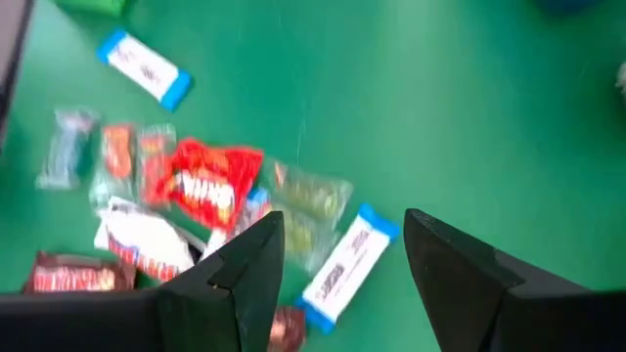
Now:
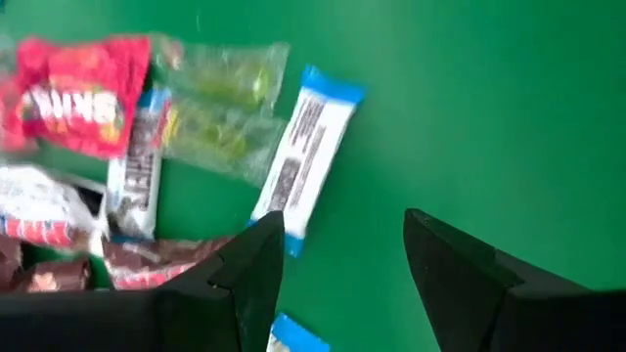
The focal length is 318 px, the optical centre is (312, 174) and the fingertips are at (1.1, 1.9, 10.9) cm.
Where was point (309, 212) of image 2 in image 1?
[344, 305]
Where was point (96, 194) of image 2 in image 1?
[198, 251]
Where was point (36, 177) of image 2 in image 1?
[165, 229]
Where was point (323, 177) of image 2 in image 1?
[360, 282]
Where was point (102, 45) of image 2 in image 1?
[233, 152]
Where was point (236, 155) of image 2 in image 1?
[303, 250]
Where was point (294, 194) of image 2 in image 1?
[337, 287]
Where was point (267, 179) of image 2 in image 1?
[319, 272]
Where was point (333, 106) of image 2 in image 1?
[375, 235]
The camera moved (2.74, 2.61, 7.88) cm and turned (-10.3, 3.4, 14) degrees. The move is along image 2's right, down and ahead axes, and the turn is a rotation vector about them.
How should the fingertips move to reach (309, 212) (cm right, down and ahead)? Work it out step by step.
Same point in image 1: (344, 305)
Lens distortion: small
Corrected for the turn = (344, 305) rotated by (10.3, -3.4, -14) degrees = (346, 234)
Disparity in x = 346 - 309 = 37 px
Pixels from centre = 346 - 312 = 34 px
Depth = (focal length * move right - pixels from centre * move ahead) / disparity = (318 * 2.74 - 34 * 7.88) / 37 = (871.32 - 267.92) / 37 = 603.4 / 37 = 16.3 cm
Right of the camera = (x - centre x) * depth / focal length = (309 - 312) * 16.3 / 318 = -0.2 cm
Down from the camera = (y - centre y) * depth / focal length = (212 - 174) * 16.3 / 318 = 1.9 cm
From the fingertips = (right, down, depth) - fingertips = (-0.2, 1.9, 16.3) - (1.1, 1.9, 10.9) = (-1.3, 0.0, 5.4) cm
Would the fingertips close on that exact spot? no
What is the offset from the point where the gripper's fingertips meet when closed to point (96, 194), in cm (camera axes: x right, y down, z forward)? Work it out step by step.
Same point in image 1: (198, 251)
Lens distortion: small
Corrected for the turn = (198, 251) rotated by (10.3, -3.4, -14) degrees = (196, 221)
Disparity in x = 196 - 96 = 100 px
Pixels from centre = 196 - 312 = -116 px
Depth = (focal length * move right - pixels from centre * move ahead) / disparity = (318 * 2.74 - (-116) * 7.88) / 100 = (871.32 - (-914.08)) / 100 = 1785.4 / 100 = 17.9 cm
Right of the camera = (x - centre x) * depth / focal length = (96 - 312) * 17.9 / 318 = -12.2 cm
Down from the camera = (y - centre y) * depth / focal length = (194 - 174) * 17.9 / 318 = 1.1 cm
From the fingertips = (right, down, depth) - fingertips = (-12.2, 1.1, 17.9) - (1.1, 1.9, 10.9) = (-13.3, -0.8, 7.0) cm
Would the fingertips close on that exact spot? no
